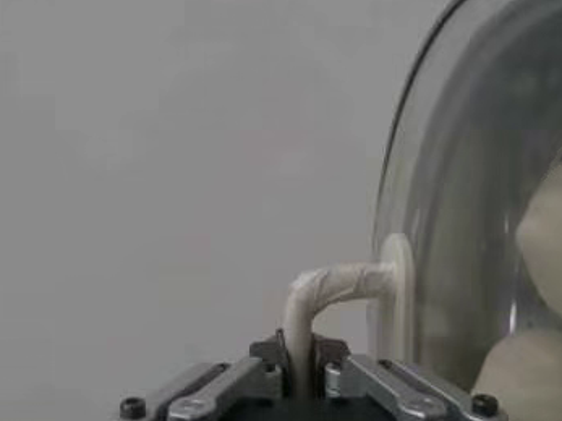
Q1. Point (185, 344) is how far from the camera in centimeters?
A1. 52.3

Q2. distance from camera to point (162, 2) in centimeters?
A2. 52.4

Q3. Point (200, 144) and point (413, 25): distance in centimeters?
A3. 24.8

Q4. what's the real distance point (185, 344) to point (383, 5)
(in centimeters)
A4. 39.3

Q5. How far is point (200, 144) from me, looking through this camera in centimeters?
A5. 52.7

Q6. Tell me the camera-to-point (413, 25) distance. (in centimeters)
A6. 54.7

